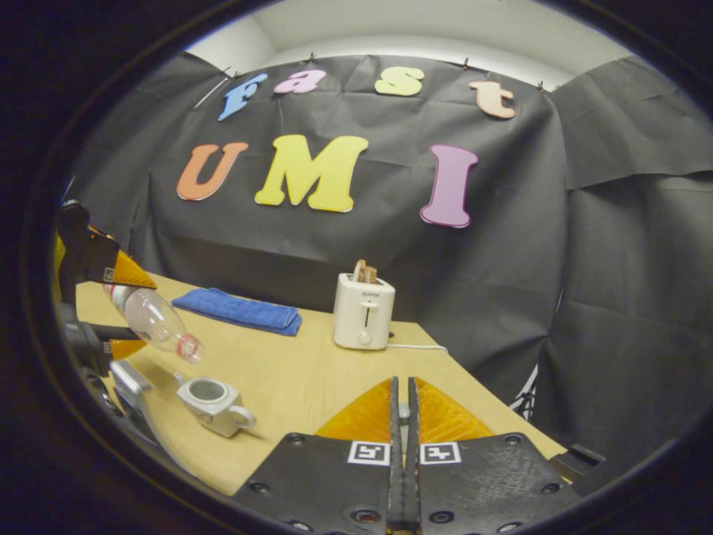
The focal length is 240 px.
Please compare the blue cloth @ 241,310 and the open teapot @ 215,401 and say which is nearer to the camera.
A: the blue cloth
B: the open teapot
B
Taking depth into account, what's the distance between the toaster @ 364,310 and the open teapot @ 215,401?
A: 56 cm
B: 79 cm
C: 112 cm
D: 39 cm
D
Now determine: the spot at pixel 278,215 or the toaster @ 364,310, which is farther from the camera?
A: the toaster @ 364,310
B: the spot at pixel 278,215
B
Of the desk @ 315,371 and the spot at pixel 211,247, which lies nearer to the camera?
A: the desk @ 315,371
B: the spot at pixel 211,247
A
Who's closer to the camera, the spot at pixel 564,336 or the spot at pixel 370,116?
A: the spot at pixel 370,116
B: the spot at pixel 564,336
B
Work out how far the spot at pixel 376,103 is from the camera's viewpoint.
A: 71 cm
B: 20 cm
C: 38 cm
A
is the spot at pixel 464,209 closer than 40 cm to the camera
A: No
B: Yes
A
